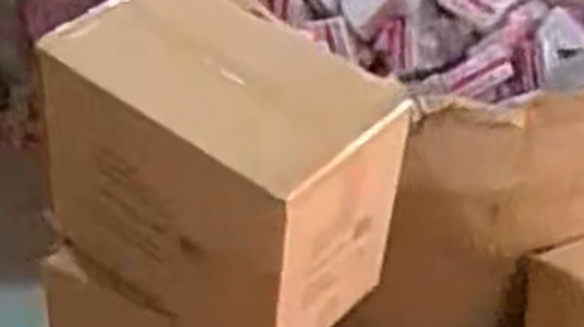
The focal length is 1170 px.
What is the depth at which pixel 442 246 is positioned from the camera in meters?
1.54

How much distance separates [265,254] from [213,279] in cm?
10.0

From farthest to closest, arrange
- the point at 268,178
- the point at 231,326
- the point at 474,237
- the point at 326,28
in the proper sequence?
1. the point at 326,28
2. the point at 474,237
3. the point at 231,326
4. the point at 268,178

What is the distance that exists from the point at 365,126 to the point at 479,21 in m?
0.49

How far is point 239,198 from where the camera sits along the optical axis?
127.5 cm

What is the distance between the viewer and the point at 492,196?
4.846ft

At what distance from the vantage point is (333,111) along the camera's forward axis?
128.2 centimetres

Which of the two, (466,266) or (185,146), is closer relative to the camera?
(185,146)

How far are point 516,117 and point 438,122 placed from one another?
0.09 m

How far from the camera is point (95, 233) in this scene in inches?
57.32

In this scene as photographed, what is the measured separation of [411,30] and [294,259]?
0.52 m

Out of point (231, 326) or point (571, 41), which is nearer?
point (231, 326)

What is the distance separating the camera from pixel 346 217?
1.31 metres

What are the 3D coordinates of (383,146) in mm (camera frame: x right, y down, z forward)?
(98, -18, 1265)

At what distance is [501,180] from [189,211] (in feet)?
1.28

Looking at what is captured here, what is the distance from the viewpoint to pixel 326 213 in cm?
127.8

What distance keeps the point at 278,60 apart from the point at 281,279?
26.0 cm

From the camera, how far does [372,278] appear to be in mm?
1419

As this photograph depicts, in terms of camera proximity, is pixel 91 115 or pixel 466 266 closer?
pixel 91 115

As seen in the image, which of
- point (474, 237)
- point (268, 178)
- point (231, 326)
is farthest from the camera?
point (474, 237)

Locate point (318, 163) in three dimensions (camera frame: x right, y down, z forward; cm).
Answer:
(2.7, 0.0, 121.4)

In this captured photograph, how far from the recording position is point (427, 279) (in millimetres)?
1590

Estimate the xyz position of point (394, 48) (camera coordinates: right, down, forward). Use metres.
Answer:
(0.145, -0.162, 1.674)
